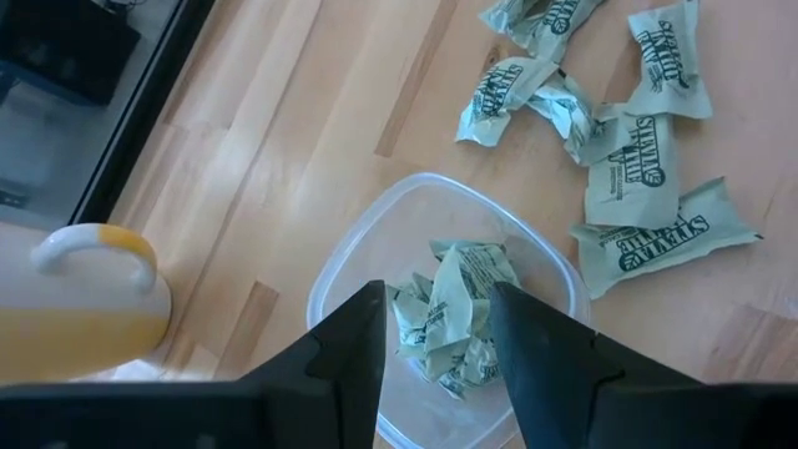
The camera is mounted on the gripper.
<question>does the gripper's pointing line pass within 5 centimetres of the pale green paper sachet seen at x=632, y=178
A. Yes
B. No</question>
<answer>B</answer>
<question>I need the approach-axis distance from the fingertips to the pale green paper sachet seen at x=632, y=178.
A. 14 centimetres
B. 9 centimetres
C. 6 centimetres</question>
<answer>C</answer>
